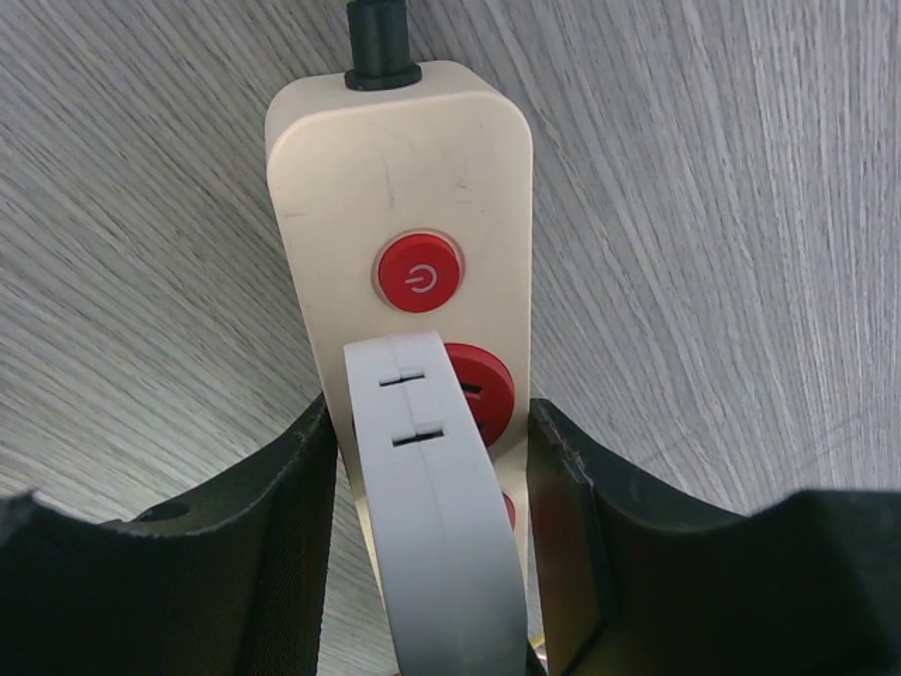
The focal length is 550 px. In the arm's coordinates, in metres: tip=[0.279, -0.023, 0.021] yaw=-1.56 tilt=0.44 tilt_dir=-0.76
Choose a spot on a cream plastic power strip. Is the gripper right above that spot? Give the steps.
Cream plastic power strip: at (401, 186)
Spot straight below the gripper: (427, 384)
Offset right in the image ≈ -0.012 m
Offset up in the image ≈ 0.067 m
Image right, in the arm's axes = (cos(yaw), sin(yaw)) = (cos(-1.56), sin(-1.56)) = (0.011, -1.000)
Image up, in the arm's axes = (-sin(yaw), cos(yaw)) = (1.000, 0.011)
Move = offset right * image right + offset up * image up = -0.012 * (0.011, -1.000) + 0.067 * (1.000, 0.011) = (0.067, 0.013) m
Goal = tip + move = (0.279, -0.023) + (0.067, 0.013) = (0.346, -0.010) m
Length of the move = sqrt(0.067^2 + 0.013^2) = 0.068 m
Lined up (within 0.02 m)? 0.068 >= 0.02, so no
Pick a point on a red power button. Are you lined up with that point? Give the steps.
Red power button: at (420, 271)
Spot straight below the gripper: (427, 384)
Offset right in the image ≈ -0.010 m
Offset up in the image ≈ 0.051 m
Image right, in the arm's axes = (cos(yaw), sin(yaw)) = (cos(-1.56), sin(-1.56)) = (0.011, -1.000)
Image up, in the arm's axes = (-sin(yaw), cos(yaw)) = (1.000, 0.011)
Move = offset right * image right + offset up * image up = -0.010 * (0.011, -1.000) + 0.051 * (1.000, 0.011) = (0.051, 0.011) m
Goal = tip + move = (0.279, -0.023) + (0.051, 0.011) = (0.330, -0.012) m
Length of the move = sqrt(0.051^2 + 0.011^2) = 0.052 m
Lined up (within 0.02 m)? 0.052 >= 0.02, so no
